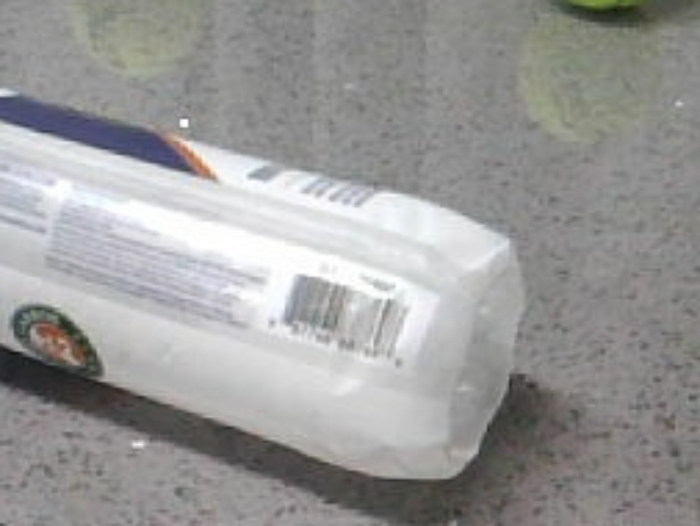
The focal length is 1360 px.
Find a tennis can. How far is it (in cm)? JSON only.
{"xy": [156, 261], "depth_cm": 36.1}
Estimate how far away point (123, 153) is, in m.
0.377
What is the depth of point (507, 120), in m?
0.538
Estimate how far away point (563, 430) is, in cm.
39.7
